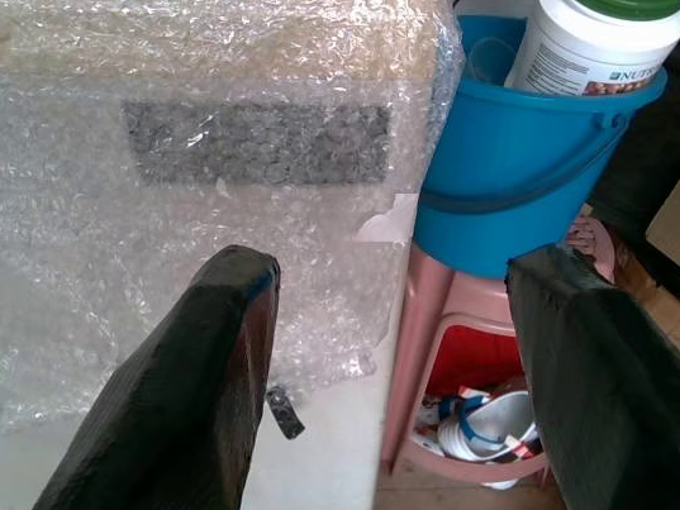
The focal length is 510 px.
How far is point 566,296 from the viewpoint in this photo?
0.246 ft

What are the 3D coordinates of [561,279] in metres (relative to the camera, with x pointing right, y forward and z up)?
(0.036, 0.082, -0.004)

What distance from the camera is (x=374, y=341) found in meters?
0.350

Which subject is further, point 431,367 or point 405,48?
point 431,367

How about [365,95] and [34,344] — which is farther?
[34,344]

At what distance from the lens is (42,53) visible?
0.780ft

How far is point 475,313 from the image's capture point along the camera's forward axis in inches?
26.06

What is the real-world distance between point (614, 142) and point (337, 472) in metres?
0.411

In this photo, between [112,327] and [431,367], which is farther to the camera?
[431,367]

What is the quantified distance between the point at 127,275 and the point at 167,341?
258mm

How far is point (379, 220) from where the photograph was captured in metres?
0.299

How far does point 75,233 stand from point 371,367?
8.21 inches

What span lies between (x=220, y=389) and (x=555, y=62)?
510mm

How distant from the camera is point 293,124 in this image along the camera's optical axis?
0.857ft

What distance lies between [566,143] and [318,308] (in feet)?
1.022

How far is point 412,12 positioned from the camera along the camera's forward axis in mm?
234

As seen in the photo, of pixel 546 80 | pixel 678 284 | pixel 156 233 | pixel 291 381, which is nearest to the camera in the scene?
pixel 156 233

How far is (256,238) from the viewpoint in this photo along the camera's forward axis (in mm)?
298

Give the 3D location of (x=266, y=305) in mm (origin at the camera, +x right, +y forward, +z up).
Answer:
(-12, 87, -8)

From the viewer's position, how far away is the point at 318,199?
288 mm

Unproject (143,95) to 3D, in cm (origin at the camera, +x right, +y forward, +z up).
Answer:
(-9.6, 24.9, 7.9)

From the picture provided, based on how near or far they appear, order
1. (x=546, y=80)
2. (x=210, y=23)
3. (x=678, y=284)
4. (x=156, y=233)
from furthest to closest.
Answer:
(x=678, y=284)
(x=546, y=80)
(x=156, y=233)
(x=210, y=23)

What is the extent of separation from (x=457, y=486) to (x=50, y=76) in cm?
89.6
